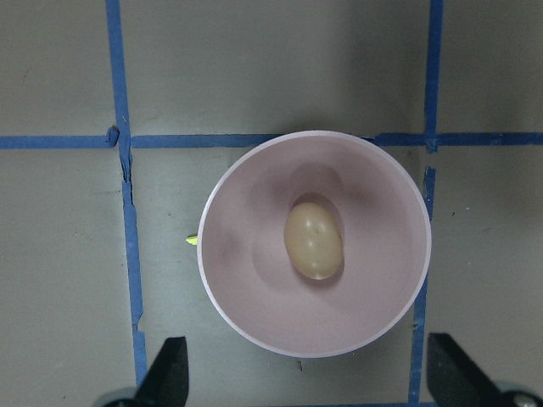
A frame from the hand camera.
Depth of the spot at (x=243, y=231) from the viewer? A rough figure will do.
roughly 28 centimeters

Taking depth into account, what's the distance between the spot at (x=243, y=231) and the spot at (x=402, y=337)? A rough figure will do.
roughly 16 centimeters

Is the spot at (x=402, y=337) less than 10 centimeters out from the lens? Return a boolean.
false

